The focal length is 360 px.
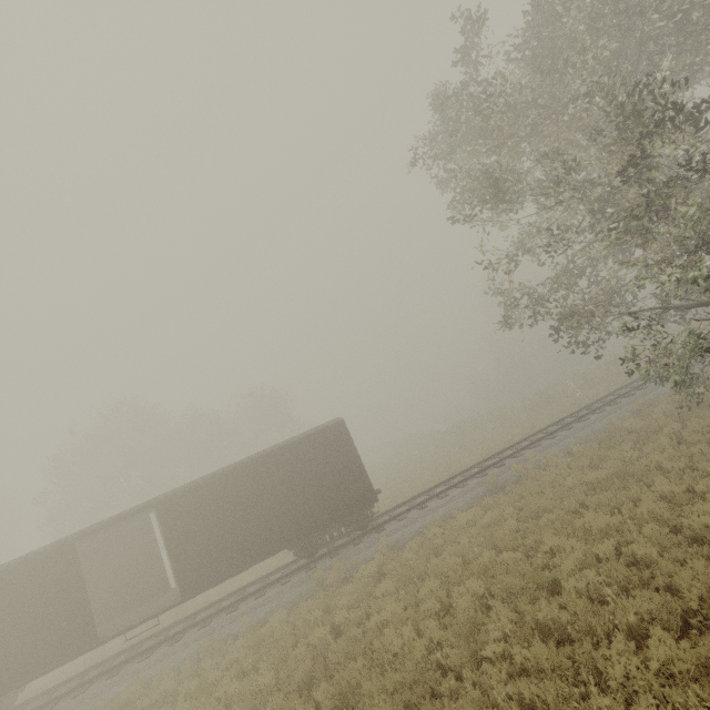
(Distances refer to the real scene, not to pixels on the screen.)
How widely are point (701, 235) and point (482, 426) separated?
2797cm

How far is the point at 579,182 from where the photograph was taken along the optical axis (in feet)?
26.5

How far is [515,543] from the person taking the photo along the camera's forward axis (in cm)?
920

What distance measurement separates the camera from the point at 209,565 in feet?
42.7

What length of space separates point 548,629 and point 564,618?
0.53 metres

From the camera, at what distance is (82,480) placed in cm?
3250

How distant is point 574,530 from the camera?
8.45 metres

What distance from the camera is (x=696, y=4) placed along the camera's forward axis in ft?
26.6

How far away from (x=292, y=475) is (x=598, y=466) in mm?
11282

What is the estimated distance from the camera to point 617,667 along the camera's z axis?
179 inches

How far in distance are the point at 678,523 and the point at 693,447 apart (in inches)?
162

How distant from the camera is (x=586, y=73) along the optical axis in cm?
780

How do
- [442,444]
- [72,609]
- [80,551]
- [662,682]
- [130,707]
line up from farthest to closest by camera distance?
[442,444]
[80,551]
[72,609]
[130,707]
[662,682]

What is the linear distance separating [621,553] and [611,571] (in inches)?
36.5

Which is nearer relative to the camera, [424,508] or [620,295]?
[620,295]

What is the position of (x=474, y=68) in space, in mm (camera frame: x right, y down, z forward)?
(3357, -8072, 9992)

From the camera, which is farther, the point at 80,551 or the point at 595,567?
the point at 80,551

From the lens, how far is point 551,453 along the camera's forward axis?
1518 centimetres

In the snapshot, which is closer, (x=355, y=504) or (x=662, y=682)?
(x=662, y=682)

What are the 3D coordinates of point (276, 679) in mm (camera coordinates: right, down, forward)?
(-1763, 7312, 8000)

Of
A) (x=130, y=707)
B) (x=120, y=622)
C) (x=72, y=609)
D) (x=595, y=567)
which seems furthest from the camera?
(x=120, y=622)

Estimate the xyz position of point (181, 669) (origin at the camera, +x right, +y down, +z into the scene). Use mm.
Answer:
(-5254, 9517, 10742)
